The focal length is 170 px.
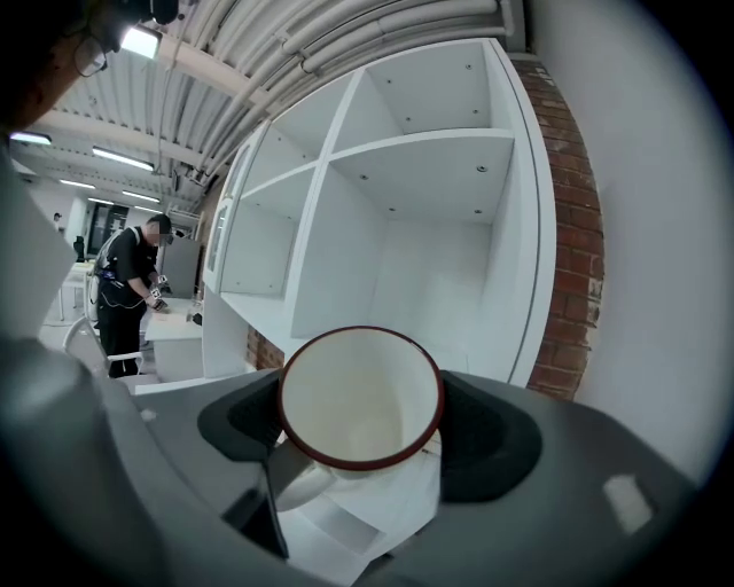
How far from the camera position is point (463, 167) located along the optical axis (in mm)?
199

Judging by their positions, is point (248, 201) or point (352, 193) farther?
point (248, 201)

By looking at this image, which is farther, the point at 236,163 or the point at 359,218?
the point at 236,163

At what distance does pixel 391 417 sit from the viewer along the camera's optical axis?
0.238ft

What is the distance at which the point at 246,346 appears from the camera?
2.817 ft

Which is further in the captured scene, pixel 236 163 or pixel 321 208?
pixel 236 163

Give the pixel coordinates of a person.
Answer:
(126,292)

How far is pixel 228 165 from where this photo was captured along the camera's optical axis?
1897 mm

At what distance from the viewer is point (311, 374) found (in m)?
0.088

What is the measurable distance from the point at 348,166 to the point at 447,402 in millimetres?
326

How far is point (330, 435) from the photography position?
0.213ft

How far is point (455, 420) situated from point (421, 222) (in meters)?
0.424

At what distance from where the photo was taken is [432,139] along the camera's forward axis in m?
0.168

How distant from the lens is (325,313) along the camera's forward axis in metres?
0.311

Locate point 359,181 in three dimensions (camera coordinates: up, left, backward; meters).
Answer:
(0.198, 0.006, -0.298)

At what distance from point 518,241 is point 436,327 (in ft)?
0.882

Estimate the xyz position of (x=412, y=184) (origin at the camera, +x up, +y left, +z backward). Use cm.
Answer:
(18.2, -8.8, -27.6)

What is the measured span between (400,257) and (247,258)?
1.690 feet
